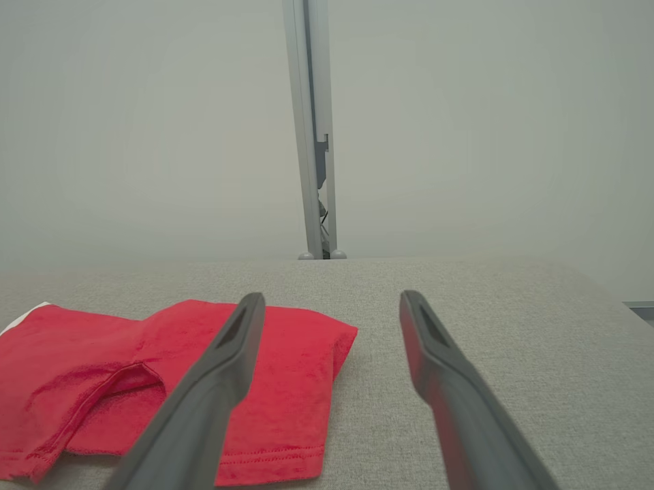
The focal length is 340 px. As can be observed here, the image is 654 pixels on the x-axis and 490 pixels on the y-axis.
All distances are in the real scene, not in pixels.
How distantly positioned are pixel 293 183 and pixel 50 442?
1.984 ft

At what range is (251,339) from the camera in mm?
87

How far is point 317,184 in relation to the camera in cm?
75.0

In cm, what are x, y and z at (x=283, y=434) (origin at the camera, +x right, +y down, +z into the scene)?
(-2.8, 12.2, 20.6)

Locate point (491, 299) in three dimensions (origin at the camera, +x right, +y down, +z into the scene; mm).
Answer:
(187, 62, 378)

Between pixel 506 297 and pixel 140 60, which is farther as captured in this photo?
pixel 140 60

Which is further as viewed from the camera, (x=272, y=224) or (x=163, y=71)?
(x=272, y=224)

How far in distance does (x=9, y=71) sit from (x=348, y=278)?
2.507 ft

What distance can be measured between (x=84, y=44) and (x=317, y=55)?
16.74 inches

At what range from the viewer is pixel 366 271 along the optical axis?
0.454 m

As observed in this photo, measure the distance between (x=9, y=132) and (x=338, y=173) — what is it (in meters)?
0.682

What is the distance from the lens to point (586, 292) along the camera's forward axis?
39.8 cm

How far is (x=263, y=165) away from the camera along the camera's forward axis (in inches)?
28.33

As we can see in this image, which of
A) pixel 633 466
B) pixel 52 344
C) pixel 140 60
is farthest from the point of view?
pixel 140 60

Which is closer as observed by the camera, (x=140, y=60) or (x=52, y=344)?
(x=52, y=344)

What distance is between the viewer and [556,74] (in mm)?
625

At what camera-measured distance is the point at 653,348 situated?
303 millimetres

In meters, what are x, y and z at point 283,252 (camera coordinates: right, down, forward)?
(-0.104, 0.020, 0.808)

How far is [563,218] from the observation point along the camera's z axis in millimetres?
742

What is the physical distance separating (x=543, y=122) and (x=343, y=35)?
41.6cm

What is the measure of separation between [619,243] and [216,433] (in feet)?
3.243

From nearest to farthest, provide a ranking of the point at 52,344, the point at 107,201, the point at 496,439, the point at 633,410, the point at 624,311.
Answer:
the point at 496,439, the point at 633,410, the point at 52,344, the point at 624,311, the point at 107,201

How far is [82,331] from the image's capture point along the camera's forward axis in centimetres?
29.9
